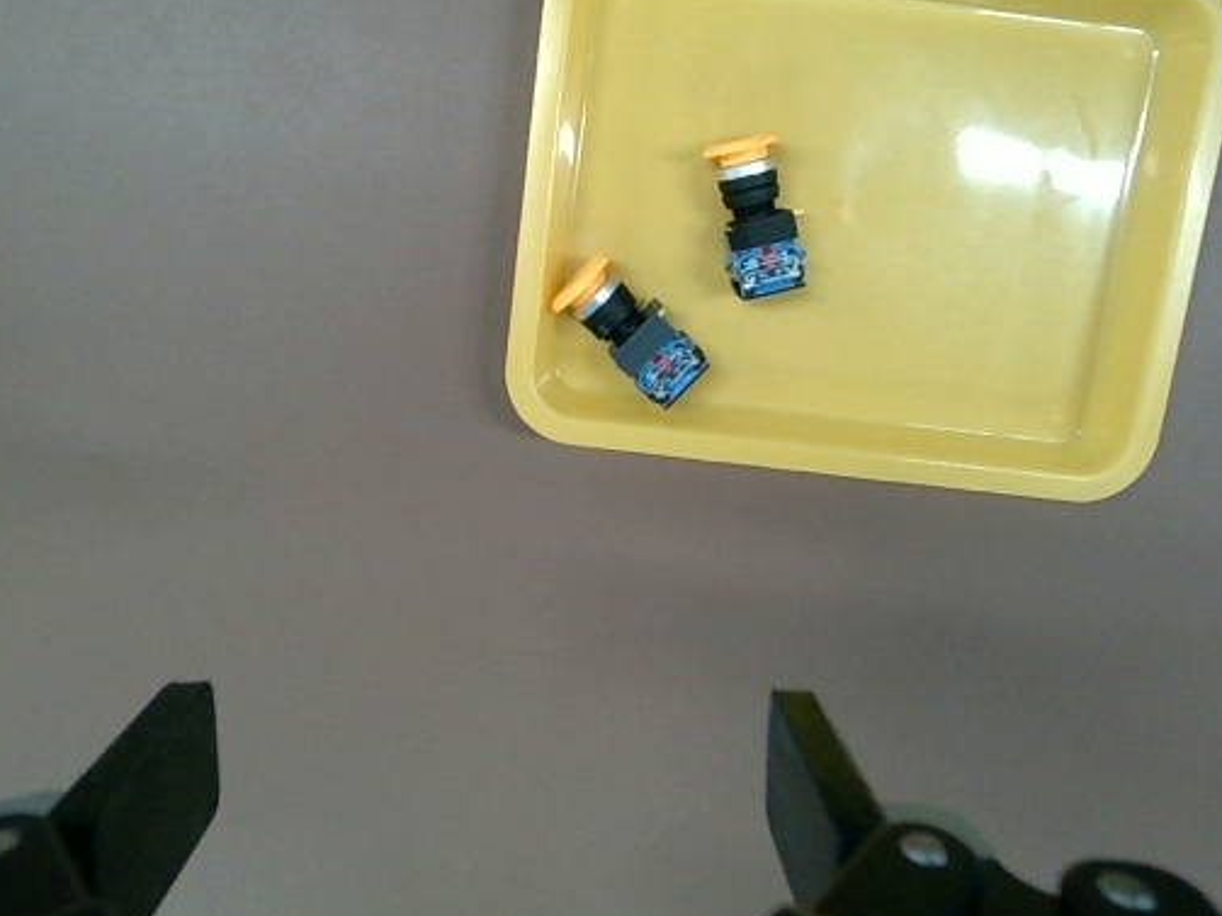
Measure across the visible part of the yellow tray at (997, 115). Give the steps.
True span ≈ 33.3 cm
Edges: (528, 164), (1200, 239)
Apparent span = √((1200 − 528)² + (239 − 164)²) = 676 px
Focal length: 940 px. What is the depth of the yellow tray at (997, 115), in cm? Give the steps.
Distance = focal length × true span / apparent span = 940 × 33.3 / 676 = 46.3 cm
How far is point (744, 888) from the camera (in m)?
0.543
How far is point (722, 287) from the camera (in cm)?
49.3
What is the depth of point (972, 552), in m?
0.509
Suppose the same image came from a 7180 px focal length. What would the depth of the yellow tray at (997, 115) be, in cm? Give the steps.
Distance = focal length × true span / apparent span = 7180 × 33.3 / 676 = 353.7 cm
